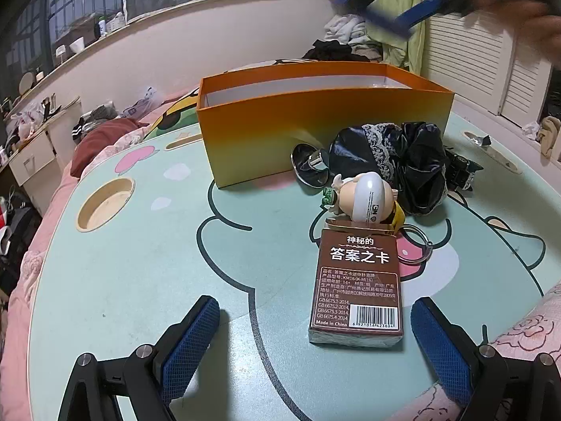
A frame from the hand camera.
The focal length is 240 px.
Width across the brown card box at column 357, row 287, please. I'd put it at 1.5 in.
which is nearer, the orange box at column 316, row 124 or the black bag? The black bag, I think.
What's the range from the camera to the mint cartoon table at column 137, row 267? I'd say 5.1 in.
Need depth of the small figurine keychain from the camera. Somewhere near 5.1 in.
